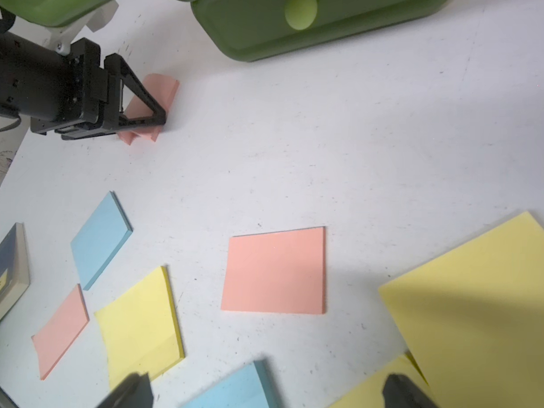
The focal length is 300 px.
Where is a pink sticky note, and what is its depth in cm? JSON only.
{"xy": [276, 263], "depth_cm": 20.6}
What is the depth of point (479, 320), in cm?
13.8
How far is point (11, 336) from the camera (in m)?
0.361
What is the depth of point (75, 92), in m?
0.265
